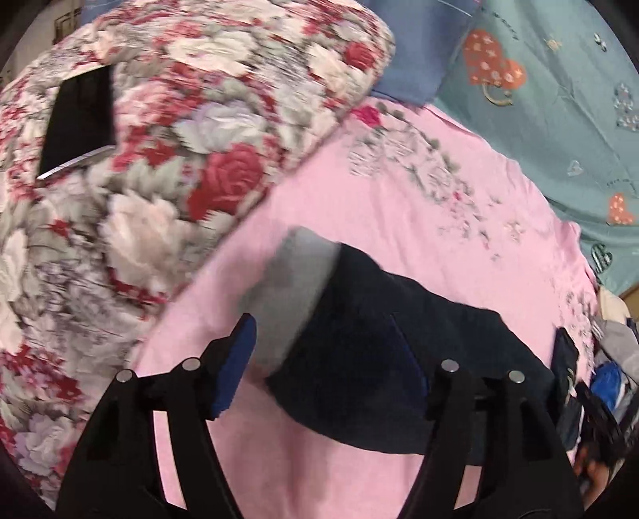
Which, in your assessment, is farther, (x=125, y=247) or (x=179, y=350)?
(x=179, y=350)

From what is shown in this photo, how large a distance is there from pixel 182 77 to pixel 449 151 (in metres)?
0.429

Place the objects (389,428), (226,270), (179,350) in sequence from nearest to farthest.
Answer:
1. (389,428)
2. (179,350)
3. (226,270)

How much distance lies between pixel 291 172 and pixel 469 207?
27.7 cm

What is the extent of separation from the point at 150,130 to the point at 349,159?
24.6 cm

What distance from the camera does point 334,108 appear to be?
262mm

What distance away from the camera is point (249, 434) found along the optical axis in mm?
143

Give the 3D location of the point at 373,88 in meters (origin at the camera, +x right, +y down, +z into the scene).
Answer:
(0.108, -0.328, 0.393)

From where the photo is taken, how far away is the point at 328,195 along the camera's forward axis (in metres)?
0.275

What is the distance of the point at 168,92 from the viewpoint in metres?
0.132

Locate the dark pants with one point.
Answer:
[383, 359]

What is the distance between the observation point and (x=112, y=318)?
10.9cm

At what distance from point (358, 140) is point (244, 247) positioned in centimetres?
23.1

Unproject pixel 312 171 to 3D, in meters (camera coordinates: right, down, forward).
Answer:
(-0.008, -0.101, 0.284)

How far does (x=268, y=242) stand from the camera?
22.8 centimetres

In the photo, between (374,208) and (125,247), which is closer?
(125,247)

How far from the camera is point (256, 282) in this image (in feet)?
0.683

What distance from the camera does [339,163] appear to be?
301 mm
